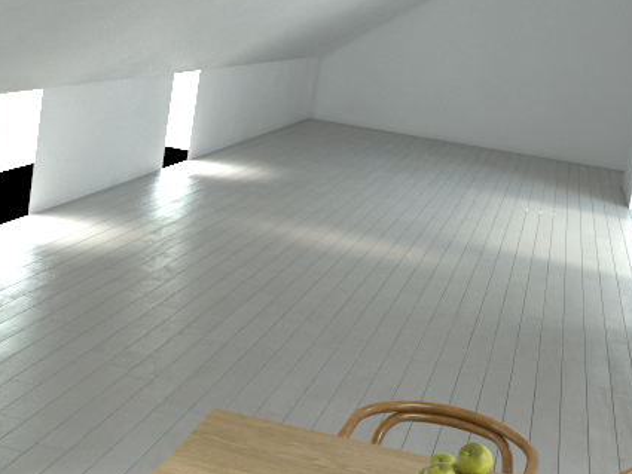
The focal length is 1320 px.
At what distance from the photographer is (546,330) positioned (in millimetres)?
8290

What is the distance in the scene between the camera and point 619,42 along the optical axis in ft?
60.8

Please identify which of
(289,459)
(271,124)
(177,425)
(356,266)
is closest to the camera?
(289,459)

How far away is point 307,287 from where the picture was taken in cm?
839

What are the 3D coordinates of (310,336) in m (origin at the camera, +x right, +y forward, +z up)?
(-0.03, 7.22, -0.54)

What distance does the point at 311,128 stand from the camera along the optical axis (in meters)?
18.0

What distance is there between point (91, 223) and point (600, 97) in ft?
36.2

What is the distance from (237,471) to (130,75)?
26.9 ft

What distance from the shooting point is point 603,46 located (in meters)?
18.6

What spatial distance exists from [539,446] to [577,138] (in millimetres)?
13302

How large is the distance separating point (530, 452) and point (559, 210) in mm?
10400

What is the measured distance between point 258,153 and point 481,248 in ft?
14.2

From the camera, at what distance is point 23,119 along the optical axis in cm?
2281

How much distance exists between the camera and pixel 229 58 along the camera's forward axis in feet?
44.0

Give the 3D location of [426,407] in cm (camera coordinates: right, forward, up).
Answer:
(32, 383, -49)

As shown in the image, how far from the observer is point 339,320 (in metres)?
7.69

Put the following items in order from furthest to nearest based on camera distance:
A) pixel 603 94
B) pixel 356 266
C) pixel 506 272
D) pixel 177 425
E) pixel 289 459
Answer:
pixel 603 94 → pixel 506 272 → pixel 356 266 → pixel 177 425 → pixel 289 459

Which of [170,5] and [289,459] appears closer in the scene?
[289,459]

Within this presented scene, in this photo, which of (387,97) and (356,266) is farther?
(387,97)

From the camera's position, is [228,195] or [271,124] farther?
[271,124]

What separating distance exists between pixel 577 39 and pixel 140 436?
1448 cm

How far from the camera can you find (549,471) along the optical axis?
223 inches

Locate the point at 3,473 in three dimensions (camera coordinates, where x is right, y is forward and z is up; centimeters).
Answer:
(-112, 464, -85)
